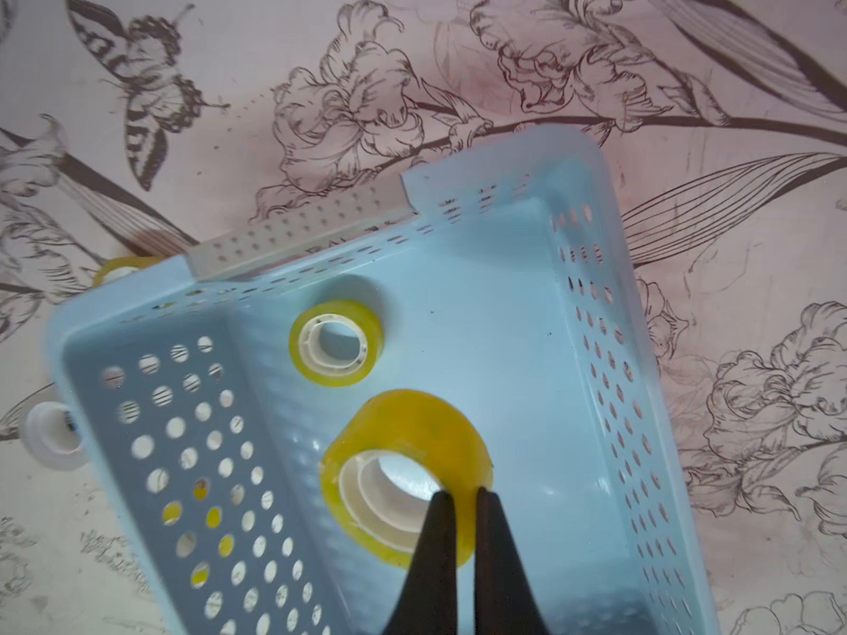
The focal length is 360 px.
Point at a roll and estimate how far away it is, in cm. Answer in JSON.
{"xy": [405, 424], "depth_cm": 9.4}
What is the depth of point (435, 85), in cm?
19.2
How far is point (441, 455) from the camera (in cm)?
9.2
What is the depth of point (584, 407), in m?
0.21
